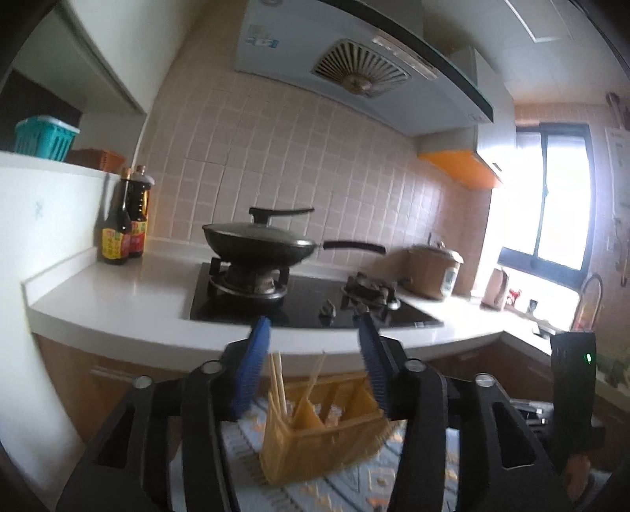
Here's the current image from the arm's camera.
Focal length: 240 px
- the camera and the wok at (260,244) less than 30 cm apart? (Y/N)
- N
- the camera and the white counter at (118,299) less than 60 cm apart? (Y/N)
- Y
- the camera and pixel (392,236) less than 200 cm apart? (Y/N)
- Y
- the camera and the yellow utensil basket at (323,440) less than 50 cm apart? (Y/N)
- Y
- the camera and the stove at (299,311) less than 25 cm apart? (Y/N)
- N
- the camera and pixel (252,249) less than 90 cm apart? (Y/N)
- Y
